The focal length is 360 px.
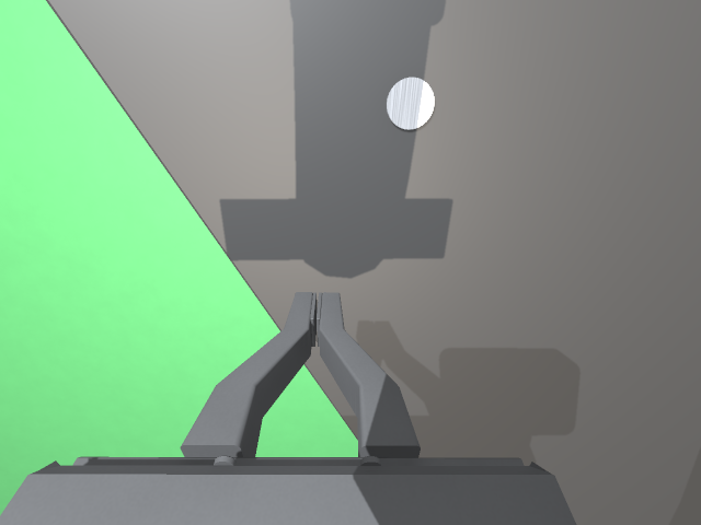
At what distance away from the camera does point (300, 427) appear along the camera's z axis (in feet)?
4.876

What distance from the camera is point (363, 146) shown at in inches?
7.29

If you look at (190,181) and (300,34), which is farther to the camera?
(190,181)

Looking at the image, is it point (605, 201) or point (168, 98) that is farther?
point (605, 201)

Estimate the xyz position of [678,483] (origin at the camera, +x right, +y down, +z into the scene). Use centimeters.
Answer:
(29.6, 20.0, 32.8)

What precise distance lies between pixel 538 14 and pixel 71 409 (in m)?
1.798

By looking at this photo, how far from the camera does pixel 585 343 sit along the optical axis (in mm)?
250

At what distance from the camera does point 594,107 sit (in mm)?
183

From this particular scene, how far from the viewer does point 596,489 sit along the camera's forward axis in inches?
12.78

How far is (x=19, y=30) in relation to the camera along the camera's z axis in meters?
0.860

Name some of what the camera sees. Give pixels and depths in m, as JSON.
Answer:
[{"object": "coin", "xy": [410, 103], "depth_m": 0.176}]

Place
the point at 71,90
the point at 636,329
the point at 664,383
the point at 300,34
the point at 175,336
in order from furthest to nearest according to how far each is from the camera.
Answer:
1. the point at 175,336
2. the point at 71,90
3. the point at 664,383
4. the point at 636,329
5. the point at 300,34

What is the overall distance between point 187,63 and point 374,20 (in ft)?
0.284

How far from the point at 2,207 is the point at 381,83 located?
1330mm

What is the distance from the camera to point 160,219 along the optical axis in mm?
1078

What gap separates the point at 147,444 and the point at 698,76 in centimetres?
184.3

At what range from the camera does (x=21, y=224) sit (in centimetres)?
106.2

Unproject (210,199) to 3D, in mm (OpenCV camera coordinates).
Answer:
(-74, -33, 193)
